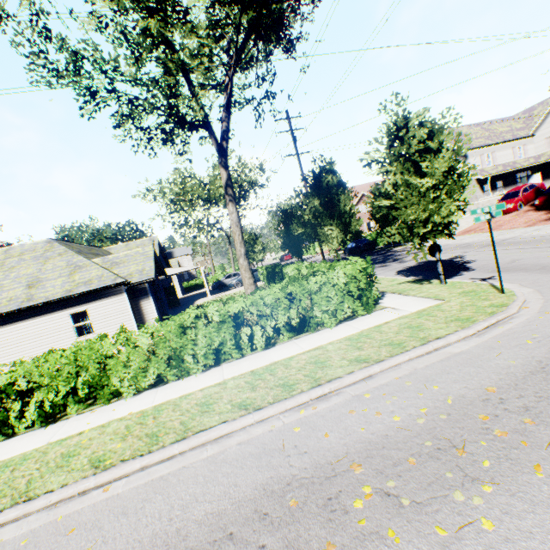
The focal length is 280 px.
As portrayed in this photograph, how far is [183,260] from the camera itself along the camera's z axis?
232 ft

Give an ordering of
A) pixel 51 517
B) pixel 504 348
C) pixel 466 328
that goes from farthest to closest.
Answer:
pixel 466 328, pixel 504 348, pixel 51 517

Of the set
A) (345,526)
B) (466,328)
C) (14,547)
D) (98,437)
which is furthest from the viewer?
(466,328)

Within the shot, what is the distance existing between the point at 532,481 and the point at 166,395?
22.4 ft

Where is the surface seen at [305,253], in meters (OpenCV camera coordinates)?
(6.73, -4.64, 60.66)

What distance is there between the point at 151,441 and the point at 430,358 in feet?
18.5

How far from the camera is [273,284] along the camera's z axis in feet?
30.7

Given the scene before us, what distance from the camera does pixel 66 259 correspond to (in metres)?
17.4

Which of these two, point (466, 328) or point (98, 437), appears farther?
point (466, 328)

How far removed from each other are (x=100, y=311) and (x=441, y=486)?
56.5 feet

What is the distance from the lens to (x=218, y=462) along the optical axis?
166 inches

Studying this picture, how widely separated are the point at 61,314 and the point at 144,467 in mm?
14338

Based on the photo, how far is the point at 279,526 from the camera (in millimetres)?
2994

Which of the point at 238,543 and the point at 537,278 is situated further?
the point at 537,278

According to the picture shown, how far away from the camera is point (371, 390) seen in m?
5.02

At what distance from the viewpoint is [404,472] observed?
127 inches

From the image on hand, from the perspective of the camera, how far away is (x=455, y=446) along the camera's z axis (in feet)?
11.1

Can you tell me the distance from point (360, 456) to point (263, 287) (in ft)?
69.7

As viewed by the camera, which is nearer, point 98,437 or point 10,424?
point 98,437

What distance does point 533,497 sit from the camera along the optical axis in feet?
8.61

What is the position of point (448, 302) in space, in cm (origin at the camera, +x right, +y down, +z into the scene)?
(511, 82, 812)

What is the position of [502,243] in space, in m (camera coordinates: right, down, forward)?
(12.68, -1.75, 15.34)

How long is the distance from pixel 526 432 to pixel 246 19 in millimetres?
21438
